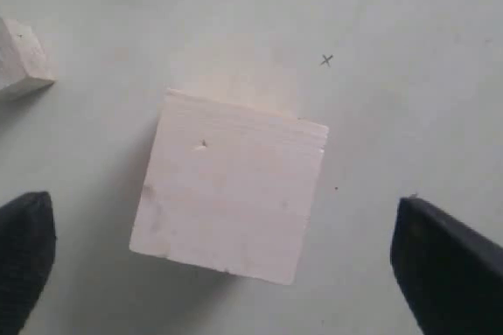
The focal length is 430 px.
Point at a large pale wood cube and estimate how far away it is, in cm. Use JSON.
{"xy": [227, 196], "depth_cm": 20.3}
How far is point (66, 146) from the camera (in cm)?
28.2
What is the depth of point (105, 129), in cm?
28.2
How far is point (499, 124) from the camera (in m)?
0.283
